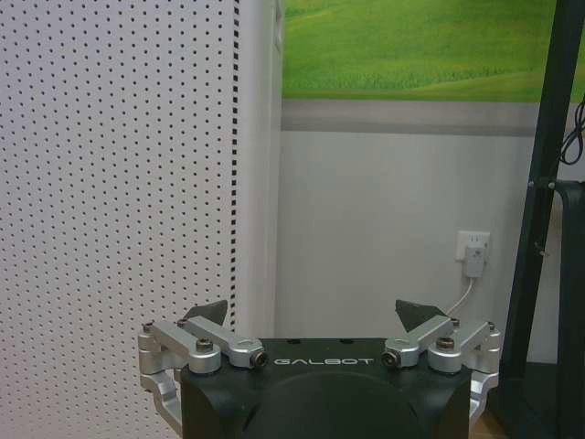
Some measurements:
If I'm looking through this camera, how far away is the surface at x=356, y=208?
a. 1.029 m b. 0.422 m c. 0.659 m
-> a. 1.029 m
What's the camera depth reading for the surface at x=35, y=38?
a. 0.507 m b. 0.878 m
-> a. 0.507 m
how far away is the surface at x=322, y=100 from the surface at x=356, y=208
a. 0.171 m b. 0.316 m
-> b. 0.316 m
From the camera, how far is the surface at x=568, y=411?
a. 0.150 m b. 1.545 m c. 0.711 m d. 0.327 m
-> c. 0.711 m
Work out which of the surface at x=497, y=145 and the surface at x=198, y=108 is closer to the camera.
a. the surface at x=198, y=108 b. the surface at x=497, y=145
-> a. the surface at x=198, y=108
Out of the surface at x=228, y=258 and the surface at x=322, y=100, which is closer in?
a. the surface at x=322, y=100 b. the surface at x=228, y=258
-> b. the surface at x=228, y=258
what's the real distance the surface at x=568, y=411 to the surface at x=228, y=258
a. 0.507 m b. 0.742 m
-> b. 0.742 m
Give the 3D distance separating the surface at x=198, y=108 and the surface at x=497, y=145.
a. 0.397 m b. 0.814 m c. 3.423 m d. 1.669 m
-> b. 0.814 m
